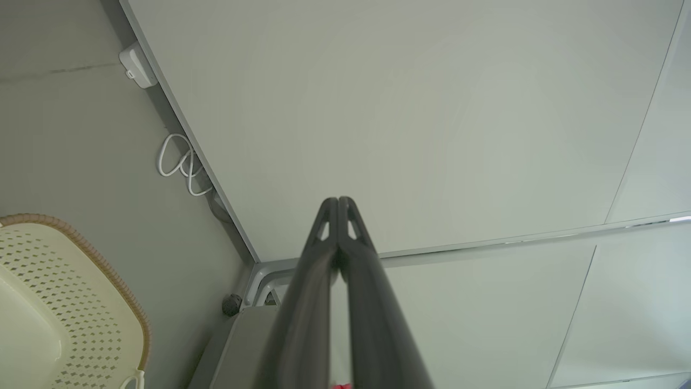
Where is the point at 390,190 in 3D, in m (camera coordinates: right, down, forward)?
(0.135, 0.015, 0.801)

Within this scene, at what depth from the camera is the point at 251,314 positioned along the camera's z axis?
72.3cm

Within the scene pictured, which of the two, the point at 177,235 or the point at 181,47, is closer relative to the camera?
the point at 181,47

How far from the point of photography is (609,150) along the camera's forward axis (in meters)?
0.694

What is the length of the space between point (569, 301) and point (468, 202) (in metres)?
0.677

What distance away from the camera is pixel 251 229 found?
0.903m

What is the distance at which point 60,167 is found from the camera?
0.458 metres

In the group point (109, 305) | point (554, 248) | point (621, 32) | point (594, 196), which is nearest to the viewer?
point (109, 305)

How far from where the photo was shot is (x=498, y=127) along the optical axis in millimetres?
683

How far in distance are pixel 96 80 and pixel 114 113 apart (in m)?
0.074

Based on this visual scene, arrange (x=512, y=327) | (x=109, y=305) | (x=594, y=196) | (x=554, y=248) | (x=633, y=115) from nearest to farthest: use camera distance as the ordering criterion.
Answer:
(x=109, y=305)
(x=633, y=115)
(x=594, y=196)
(x=554, y=248)
(x=512, y=327)

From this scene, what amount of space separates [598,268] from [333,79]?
111.1 centimetres

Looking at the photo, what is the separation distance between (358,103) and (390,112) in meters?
0.087

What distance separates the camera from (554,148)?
703 mm

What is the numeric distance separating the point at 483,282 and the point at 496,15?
34.25 inches

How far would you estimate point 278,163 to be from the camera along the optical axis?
0.765 meters

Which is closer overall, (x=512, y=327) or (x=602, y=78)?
(x=602, y=78)

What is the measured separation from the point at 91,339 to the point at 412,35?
2.752 ft

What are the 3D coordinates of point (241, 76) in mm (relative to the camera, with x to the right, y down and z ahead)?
(-256, -270, 643)

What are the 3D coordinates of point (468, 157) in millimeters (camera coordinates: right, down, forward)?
(343, -80, 732)

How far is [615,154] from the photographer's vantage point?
0.701 metres

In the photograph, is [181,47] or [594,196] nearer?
[181,47]

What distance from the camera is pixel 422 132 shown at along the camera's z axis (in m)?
0.699
